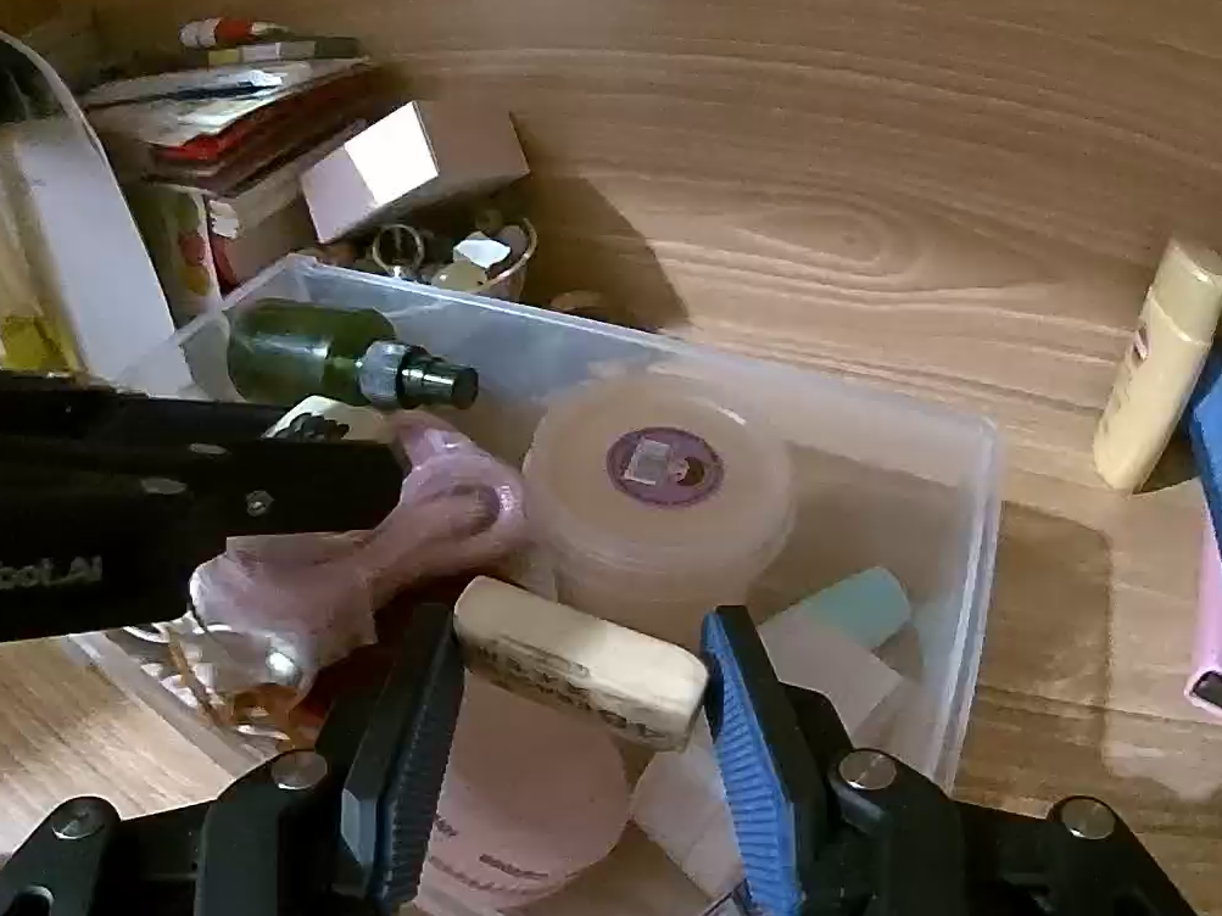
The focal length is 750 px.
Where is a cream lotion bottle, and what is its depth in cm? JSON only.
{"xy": [1160, 364], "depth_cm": 20.9}
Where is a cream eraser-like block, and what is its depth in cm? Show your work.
Pixel: (581, 663)
Edges: (454, 608), (701, 714)
Apparent size = √((701 - 454)² + (714 - 608)²) = 269 px
True size ≈ 3.9 cm
Depth = focal length × true size / apparent size = 750 × 3.9 / 269 = 10.9 cm
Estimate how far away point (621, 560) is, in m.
0.165
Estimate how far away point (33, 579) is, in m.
0.069
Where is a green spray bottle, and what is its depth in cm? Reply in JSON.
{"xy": [307, 352], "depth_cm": 23.8}
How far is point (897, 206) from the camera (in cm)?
27.3
